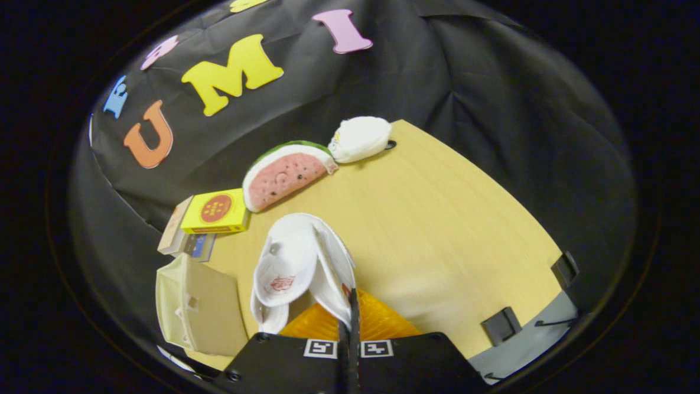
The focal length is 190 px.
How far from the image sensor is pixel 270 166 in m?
0.482

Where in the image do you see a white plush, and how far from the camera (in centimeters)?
[360,139], 49.8 centimeters

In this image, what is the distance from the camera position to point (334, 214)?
45.4 centimetres

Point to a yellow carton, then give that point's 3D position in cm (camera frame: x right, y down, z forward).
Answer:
(215,211), at (-44.2, 4.9, 50.7)

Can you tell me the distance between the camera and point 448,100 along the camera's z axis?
0.779m

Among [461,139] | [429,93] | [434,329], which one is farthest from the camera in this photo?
[461,139]

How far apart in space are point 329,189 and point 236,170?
0.480m

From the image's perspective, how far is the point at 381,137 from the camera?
0.500m

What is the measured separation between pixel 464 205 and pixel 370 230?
210 millimetres

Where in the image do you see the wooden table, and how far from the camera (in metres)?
[444,226], 0.330 metres

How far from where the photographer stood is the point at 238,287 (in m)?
0.367

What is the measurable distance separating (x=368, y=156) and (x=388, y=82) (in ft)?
1.508

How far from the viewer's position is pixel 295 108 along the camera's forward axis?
0.641 meters

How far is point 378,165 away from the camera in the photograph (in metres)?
0.539

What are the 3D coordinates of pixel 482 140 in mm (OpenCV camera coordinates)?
(626, -320, 701)

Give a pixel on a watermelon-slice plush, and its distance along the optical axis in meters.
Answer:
(285,176), 0.500 meters

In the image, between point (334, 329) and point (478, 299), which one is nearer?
point (334, 329)

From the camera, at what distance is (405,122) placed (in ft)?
2.312

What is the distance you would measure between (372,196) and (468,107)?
0.739m

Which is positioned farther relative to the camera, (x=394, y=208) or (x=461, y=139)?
(x=461, y=139)

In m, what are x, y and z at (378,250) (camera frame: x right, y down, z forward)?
(0.053, 0.115, 0.342)

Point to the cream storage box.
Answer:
(199, 309)

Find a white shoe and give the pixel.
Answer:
[293,267]
